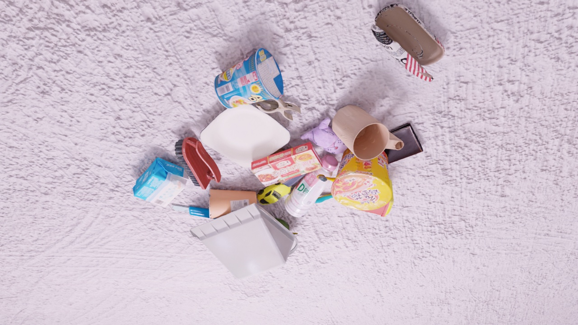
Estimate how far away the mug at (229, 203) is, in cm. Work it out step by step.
Opposite edges: (209, 201), (257, 202)
Physical size: about 12.6 cm
Size in the image = sqrt((257 - 209)^2 + (202 - 201)^2) = 48 px
Focal length: about 410 px
Depth = focal length * physical size / size in the image = 410 * 12.6 / 48 = 107.6 cm
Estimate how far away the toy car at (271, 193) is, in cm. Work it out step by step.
Opposite edges: (257, 200), (291, 187)
Physical size: about 9.6 cm
Size in the image = sqrt((291 - 257)^2 + (200 - 187)^2) = 36 px
Depth = focal length * physical size / size in the image = 410 * 9.6 / 36 = 109.3 cm
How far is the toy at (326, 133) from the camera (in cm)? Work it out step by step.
Opposite edges: (320, 122), (342, 152)
Physical size: about 8.6 cm
Size in the image = sqrt((342 - 320)^2 + (152 - 122)^2) = 37 px
Depth = focal length * physical size / size in the image = 410 * 8.6 / 37 = 95.3 cm
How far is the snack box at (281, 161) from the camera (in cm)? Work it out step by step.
Opposite edges: (255, 176), (317, 153)
Physical size: about 15.3 cm
Size in the image = sqrt((317 - 255)^2 + (176 - 153)^2) = 66 px
Depth = focal length * physical size / size in the image = 410 * 15.3 / 66 = 95.0 cm
